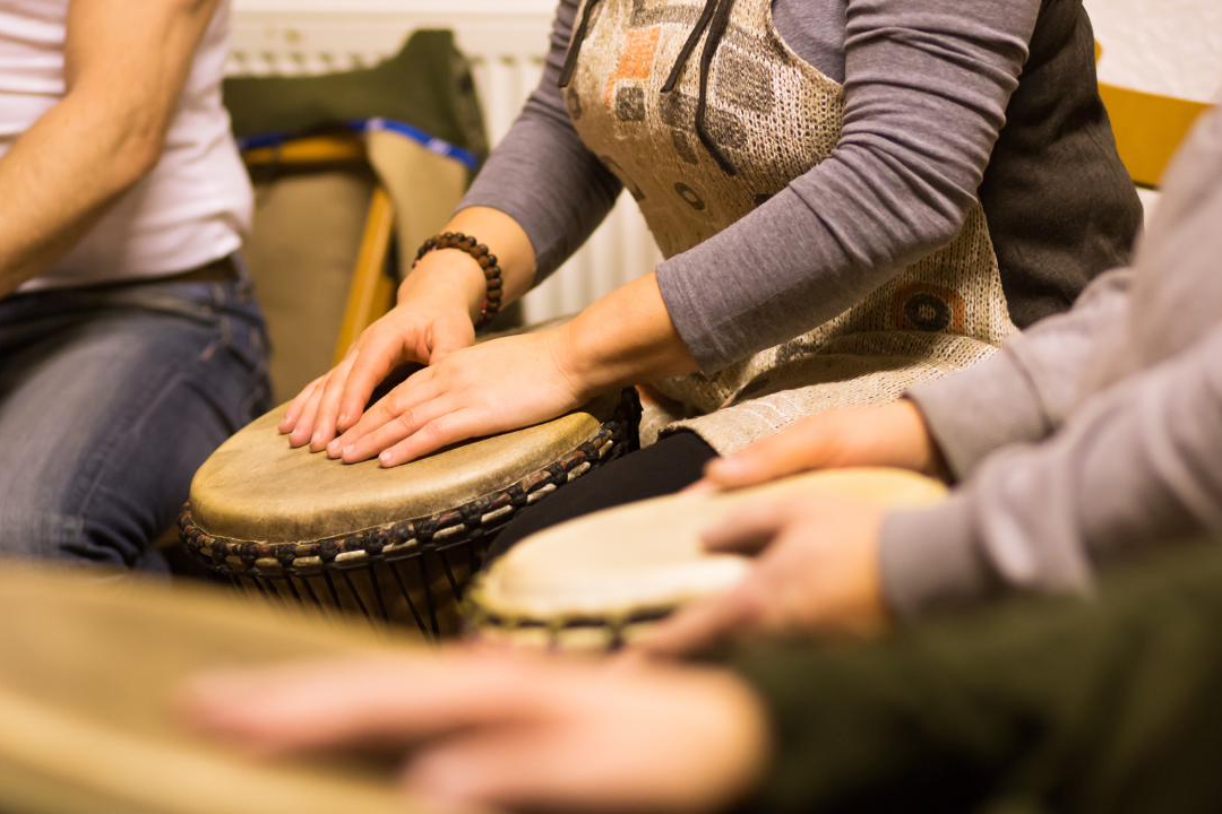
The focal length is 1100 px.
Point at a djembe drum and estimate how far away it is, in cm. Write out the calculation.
Position in the image: (645, 561)
Endpoints: (472, 618), (938, 482)
Size in pixels = √((938 - 472)² + (618 - 482)²) = 485 px
Physical size ≈ 27.9 cm
Distance = focal length · physical size / size in pixels = 1100 · 27.9 / 485 = 63.3 cm
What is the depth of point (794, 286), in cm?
87.6
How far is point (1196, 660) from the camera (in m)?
0.435
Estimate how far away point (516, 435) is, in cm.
91.8
